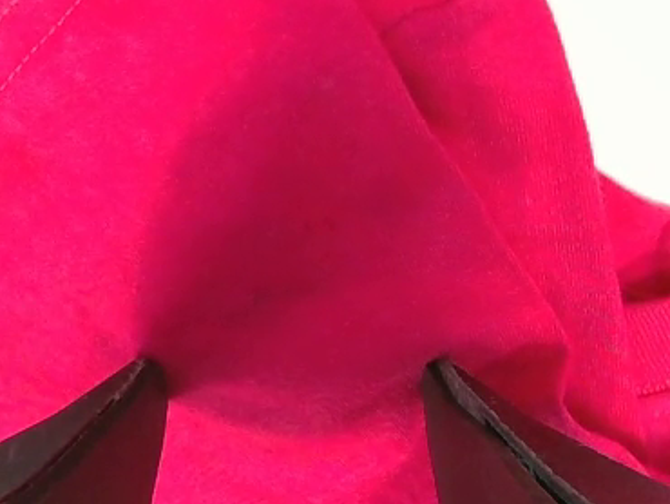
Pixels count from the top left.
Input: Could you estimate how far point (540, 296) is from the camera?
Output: about 13.4cm
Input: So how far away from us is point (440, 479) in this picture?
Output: about 13.0cm
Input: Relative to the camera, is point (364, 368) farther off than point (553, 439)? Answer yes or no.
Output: yes
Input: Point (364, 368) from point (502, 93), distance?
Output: about 5.8cm
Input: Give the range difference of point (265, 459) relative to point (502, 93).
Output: about 2.9cm
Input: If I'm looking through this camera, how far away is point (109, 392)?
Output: about 11.8cm
